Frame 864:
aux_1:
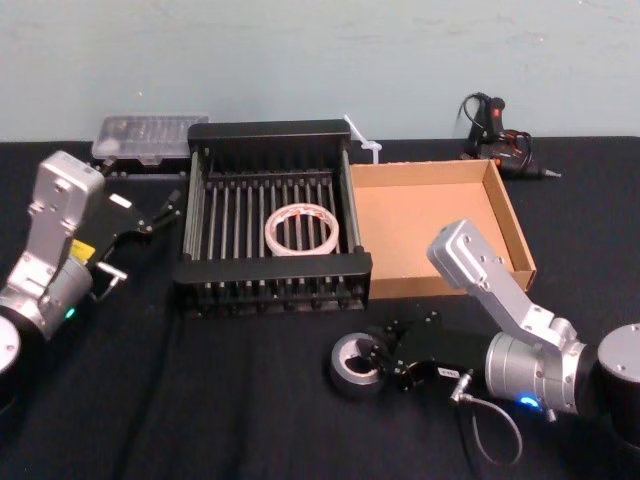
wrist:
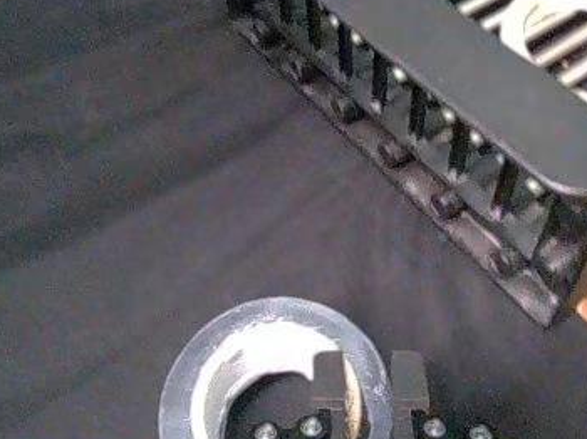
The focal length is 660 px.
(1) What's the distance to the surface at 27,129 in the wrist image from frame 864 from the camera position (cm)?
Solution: 30.5 cm
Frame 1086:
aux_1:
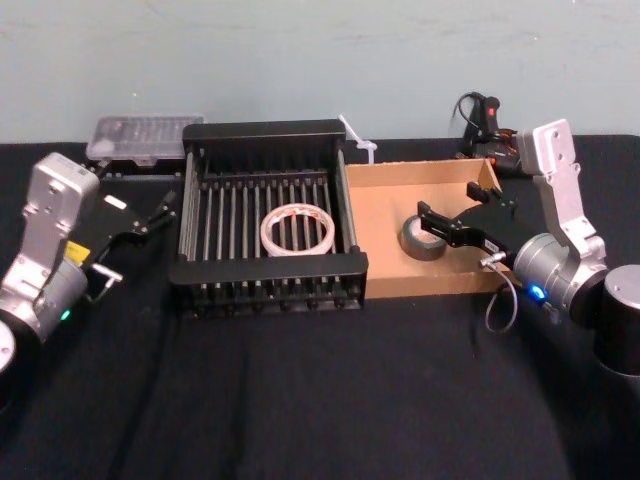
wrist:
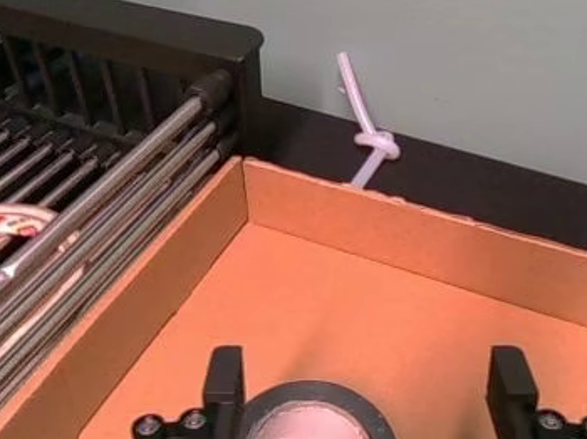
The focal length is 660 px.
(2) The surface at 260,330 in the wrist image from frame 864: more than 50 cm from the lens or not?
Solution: nope
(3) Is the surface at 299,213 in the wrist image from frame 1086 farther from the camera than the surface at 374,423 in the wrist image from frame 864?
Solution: yep
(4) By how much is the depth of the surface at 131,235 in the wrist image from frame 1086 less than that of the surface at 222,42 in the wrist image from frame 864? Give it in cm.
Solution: 5.5 cm
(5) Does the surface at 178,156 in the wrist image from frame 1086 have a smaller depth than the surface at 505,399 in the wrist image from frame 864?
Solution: nope
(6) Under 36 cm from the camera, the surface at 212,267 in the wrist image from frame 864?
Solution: yep
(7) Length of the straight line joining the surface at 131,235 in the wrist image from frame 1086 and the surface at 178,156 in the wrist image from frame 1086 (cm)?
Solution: 3.9 cm
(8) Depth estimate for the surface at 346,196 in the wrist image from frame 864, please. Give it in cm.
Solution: 26.4 cm
